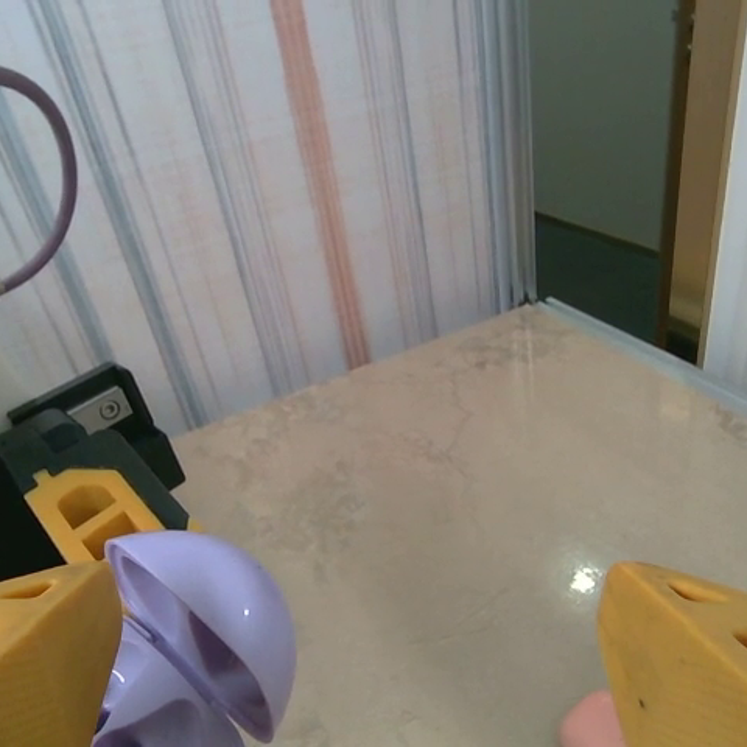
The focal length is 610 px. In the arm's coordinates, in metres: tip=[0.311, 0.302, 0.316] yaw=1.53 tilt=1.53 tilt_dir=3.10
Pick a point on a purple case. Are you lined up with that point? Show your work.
Purple case: at (204, 665)
Where the gripper would land if lowered straight down: below the image
Gap right in the image ≈ -0.028 m
Gap up in the image ≈ -0.002 m
Image right, in the arm's axes = (cos(yaw), sin(yaw)) = (cos(1.53), sin(1.53)) = (0.041, 0.999)
Image up, in the arm's axes = (-sin(yaw), cos(yaw)) = (-0.999, 0.041)
Move = gap right × image right + gap up × image up = -0.028 × (0.041, 0.999) + (-0.002) × (-0.999, 0.041) = (0.001, -0.028) m
Target = tip + move = (0.311, 0.302) + (0.001, -0.028) = (0.312, 0.274) m
Distance to move = √(0.001² + (-0.028)²) = 0.028 m
Lined up (within 0.02 m)? 0.028 ≥ 0.02, so no
